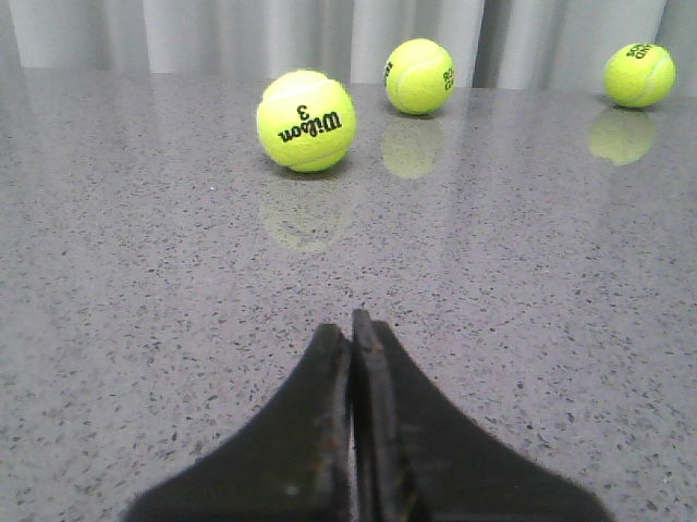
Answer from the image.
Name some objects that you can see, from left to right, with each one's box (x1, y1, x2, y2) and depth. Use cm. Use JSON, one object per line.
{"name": "yellow tennis ball", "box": [257, 71, 356, 173], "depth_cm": 33.9}
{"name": "yellow tennis ball", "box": [383, 38, 455, 114], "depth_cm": 47.7}
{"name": "yellow tennis ball", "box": [604, 44, 676, 108], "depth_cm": 53.4}

